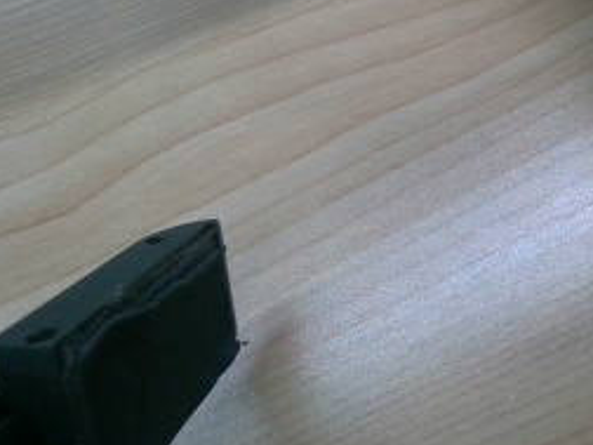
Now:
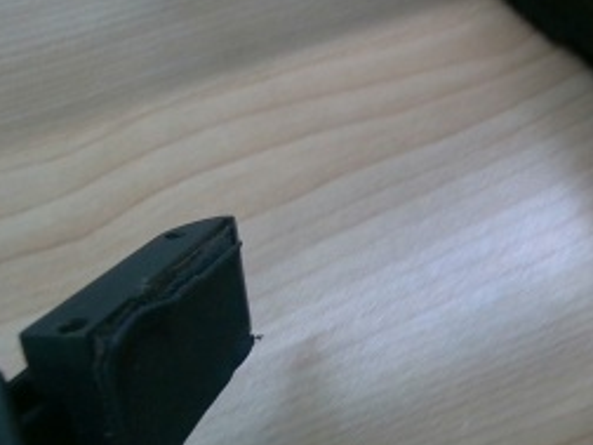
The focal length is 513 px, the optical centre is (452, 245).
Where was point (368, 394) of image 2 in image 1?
[397, 368]
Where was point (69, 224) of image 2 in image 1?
[54, 199]
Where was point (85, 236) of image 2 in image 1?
[72, 210]
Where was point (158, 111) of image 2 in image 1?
[146, 72]
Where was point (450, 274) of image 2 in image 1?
[482, 229]
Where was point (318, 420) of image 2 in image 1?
[343, 400]
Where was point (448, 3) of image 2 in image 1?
out of view
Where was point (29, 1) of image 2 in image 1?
out of view
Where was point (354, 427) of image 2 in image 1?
[384, 406]
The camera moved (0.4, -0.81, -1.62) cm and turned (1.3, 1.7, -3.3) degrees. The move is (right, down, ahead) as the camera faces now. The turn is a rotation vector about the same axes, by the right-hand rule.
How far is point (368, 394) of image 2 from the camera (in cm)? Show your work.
In image 1: (397, 368)
Lens distortion: small
Corrected for the turn = (397, 368) rotated by (-1.3, -1.7, 3.3) degrees = (374, 377)
Parallax in y = 377 − 394 = -17 px
Pixels from centre = 377 − 245 = 132 px
Depth = (focal length × move down − pixels from centre × move ahead) ÷ parallax = (513 × (-0.81) − 132 × (-1.62)) ÷ (-17) = (-415.53 − (-213.84)) ÷ (-17) = -201.69 ÷ (-17) = 11.9 cm
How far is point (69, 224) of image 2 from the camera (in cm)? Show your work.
In image 1: (54, 199)
Lens distortion: small
Corrected for the turn = (54, 199) rotated by (-1.3, -1.7, 3.3) degrees = (33, 186)
Parallax in y = 186 − 224 = -38 px
Pixels from centre = 186 − 245 = -59 px
Depth = (focal length × move down − pixels from centre × move ahead) ÷ parallax = (513 × (-0.81) − (-59) × (-1.62)) ÷ (-38) = (-415.53 − 95.58) ÷ (-38) = -511.11 ÷ (-38) = 13.5 cm
